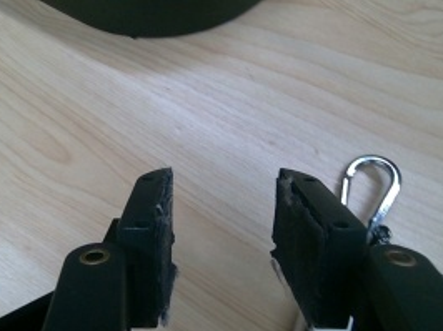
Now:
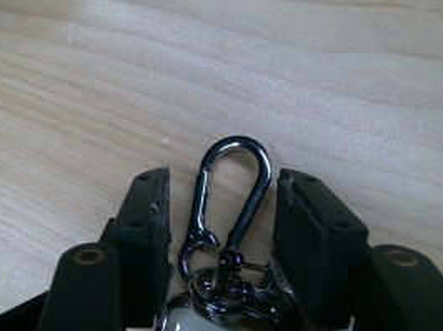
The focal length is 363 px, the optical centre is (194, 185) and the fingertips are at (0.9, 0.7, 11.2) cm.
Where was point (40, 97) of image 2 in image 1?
[226, 111]
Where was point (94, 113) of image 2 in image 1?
[265, 127]
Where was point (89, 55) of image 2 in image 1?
[262, 87]
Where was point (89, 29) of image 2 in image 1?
[262, 69]
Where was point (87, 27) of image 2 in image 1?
[260, 67]
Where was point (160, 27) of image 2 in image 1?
[312, 74]
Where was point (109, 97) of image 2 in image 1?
[276, 117]
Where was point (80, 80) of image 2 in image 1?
[256, 103]
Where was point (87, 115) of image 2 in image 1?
[260, 128]
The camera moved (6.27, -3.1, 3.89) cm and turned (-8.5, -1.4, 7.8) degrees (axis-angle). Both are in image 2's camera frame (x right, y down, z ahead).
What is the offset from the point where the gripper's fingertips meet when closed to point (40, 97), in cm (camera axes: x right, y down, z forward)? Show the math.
In image 1: (226, 111)
Lens distortion: small
Corrected for the turn = (226, 111) rotated by (8.5, 1.4, -7.8) degrees = (222, 48)
Disparity in x = 222 - 40 = 182 px
Pixels from centre = 222 - 194 = 28 px
Depth = (focal length * move right - pixels from centre * move ahead) / disparity = (363 * 6.27 - 28 * 3.89) / 182 = (2276.01 - 108.92) / 182 = 2167.09 / 182 = 11.9 cm
Right of the camera = (x - centre x) * depth / focal length = (40 - 194) * 11.9 / 363 = -5.0 cm
Down from the camera = (y - centre y) * depth / focal length = (97 - 185) * 11.9 / 363 = -2.9 cm
From the fingertips = (right, down, depth) - fingertips = (-5.0, -2.9, 11.9) - (0.9, 0.7, 11.2) = (-5.9, -3.6, 0.7) cm
Would closing now pinch that exact spot? no
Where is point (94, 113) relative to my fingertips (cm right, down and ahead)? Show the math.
In image 1: (265, 127)
Lens distortion: small
Corrected for the turn = (265, 127) rotated by (8.5, 1.4, -7.8) degrees = (264, 59)
Disparity in x = 264 - 94 = 170 px
Pixels from centre = 264 - 194 = 70 px
Depth = (focal length * move right - pixels from centre * move ahead) / disparity = (363 * 6.27 - 70 * 3.89) / 170 = (2276.01 - 272.3) / 170 = 2003.71 / 170 = 11.8 cm
Right of the camera = (x - centre x) * depth / focal length = (94 - 194) * 11.8 / 363 = -3.3 cm
Down from the camera = (y - centre y) * depth / focal length = (113 - 185) * 11.8 / 363 = -2.3 cm
From the fingertips = (right, down, depth) - fingertips = (-3.3, -2.3, 11.8) - (0.9, 0.7, 11.2) = (-4.2, -3.0, 0.6) cm
Would closing now pinch that exact spot? no
